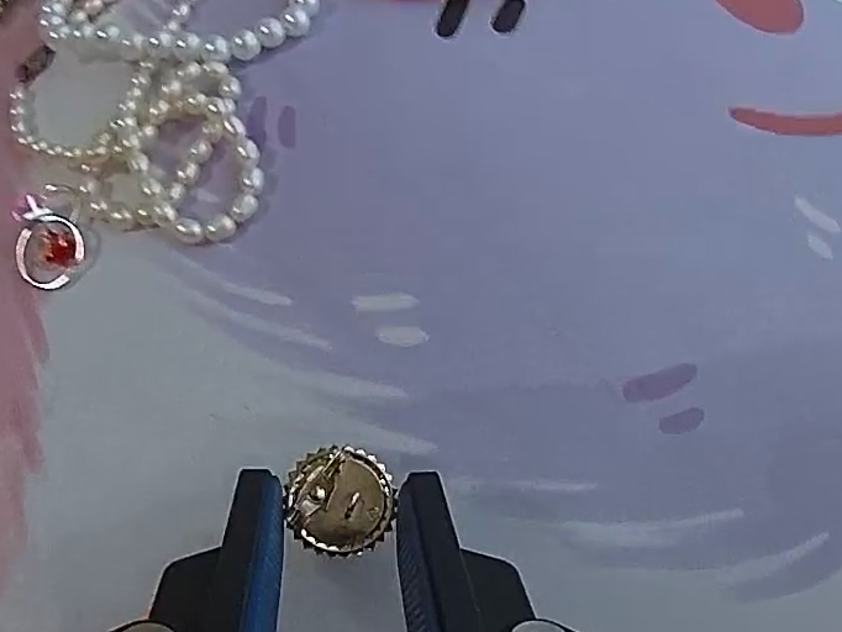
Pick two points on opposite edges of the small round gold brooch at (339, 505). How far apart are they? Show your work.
True size ≈ 2.0 cm
Edge pixels: (339, 446), (339, 557)
Size in the image = 557 − 446 = 111 px
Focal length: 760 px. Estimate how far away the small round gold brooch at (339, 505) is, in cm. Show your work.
Depth = focal length × true size ÷ size in the image = 760 × 2.0 ÷ 111 = 13.7 cm
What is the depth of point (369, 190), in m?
0.171
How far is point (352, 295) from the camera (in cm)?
16.1
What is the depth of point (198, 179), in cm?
17.5
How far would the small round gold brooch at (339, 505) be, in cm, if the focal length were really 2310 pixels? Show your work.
Depth = focal length × true size ÷ size in the image = 2310 × 2.0 ÷ 111 = 41.6 cm
